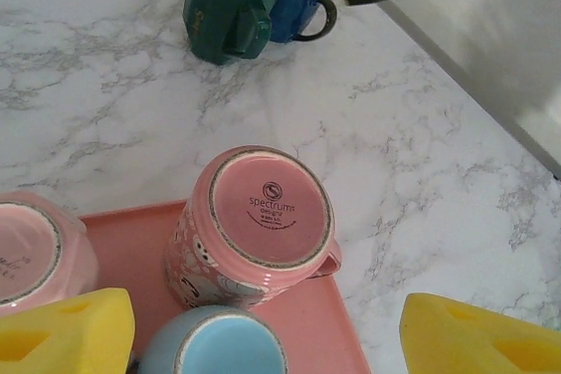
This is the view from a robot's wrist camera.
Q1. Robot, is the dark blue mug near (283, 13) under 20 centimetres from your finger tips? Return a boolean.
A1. False

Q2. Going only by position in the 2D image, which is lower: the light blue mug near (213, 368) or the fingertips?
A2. The light blue mug near (213, 368).

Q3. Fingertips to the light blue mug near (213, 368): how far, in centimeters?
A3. 10.7 centimetres.

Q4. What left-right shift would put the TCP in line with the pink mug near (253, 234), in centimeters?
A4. Left by 0.9 centimetres.

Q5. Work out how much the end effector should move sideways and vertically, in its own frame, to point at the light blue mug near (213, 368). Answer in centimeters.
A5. Left by 2.6 centimetres and down by 9.1 centimetres.

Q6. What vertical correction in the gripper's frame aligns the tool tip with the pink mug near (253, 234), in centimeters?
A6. Down by 5.0 centimetres.

